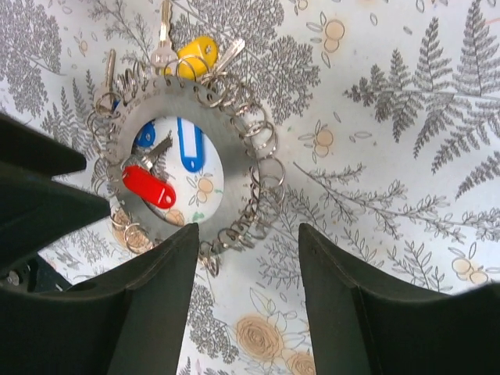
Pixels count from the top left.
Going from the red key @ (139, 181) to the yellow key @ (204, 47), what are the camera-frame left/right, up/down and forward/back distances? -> 5.9 centimetres to the right, then 8.9 centimetres up, then 4.4 centimetres back.
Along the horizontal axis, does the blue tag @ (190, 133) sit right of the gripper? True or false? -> False.
